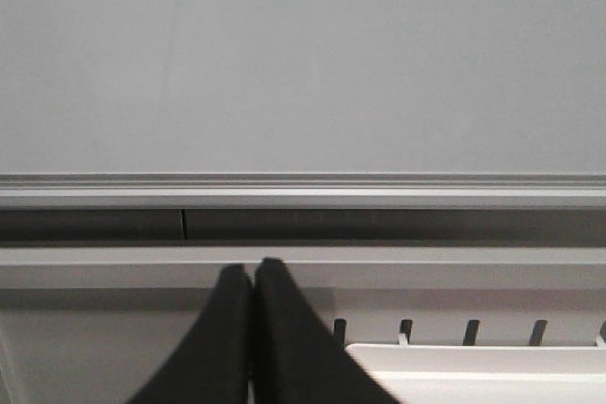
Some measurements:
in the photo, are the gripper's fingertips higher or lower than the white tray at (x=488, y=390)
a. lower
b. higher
b
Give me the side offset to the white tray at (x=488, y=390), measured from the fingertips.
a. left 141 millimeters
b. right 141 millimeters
b
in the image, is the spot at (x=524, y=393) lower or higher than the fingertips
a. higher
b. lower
b
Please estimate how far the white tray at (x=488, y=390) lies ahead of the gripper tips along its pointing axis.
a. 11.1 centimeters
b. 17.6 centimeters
b
